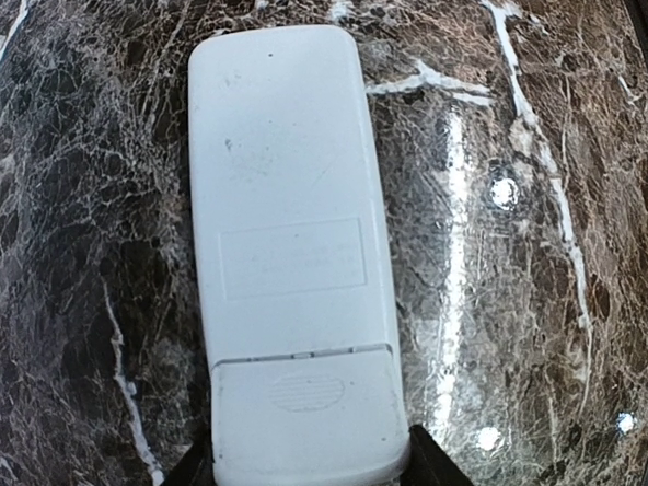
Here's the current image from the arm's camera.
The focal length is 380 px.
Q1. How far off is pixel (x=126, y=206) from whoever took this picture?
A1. About 115 mm

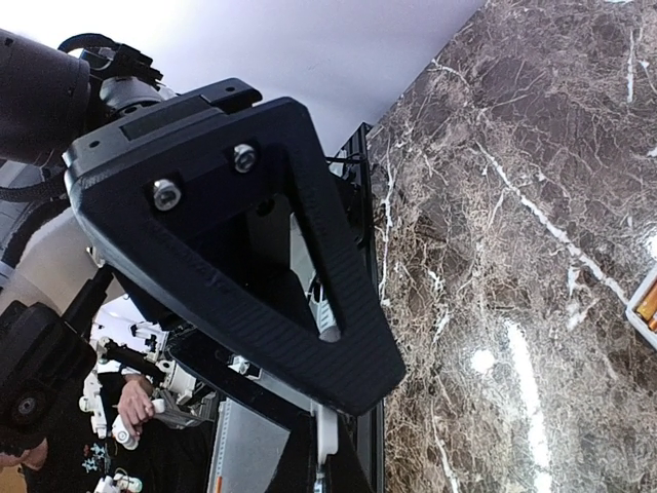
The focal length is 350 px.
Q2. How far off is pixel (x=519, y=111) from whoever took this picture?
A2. About 293 mm

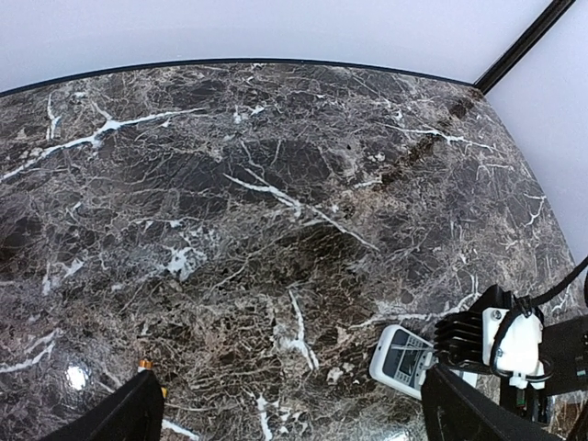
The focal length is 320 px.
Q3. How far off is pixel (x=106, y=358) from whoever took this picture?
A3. About 196 mm

